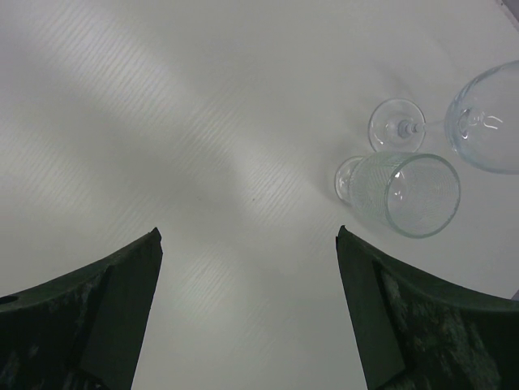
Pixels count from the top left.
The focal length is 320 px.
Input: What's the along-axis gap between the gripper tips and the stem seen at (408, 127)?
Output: 20.3 centimeters
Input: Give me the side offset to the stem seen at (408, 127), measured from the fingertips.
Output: 17.1 centimeters right
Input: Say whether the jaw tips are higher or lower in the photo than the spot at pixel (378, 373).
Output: higher
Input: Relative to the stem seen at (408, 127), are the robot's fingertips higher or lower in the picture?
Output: lower
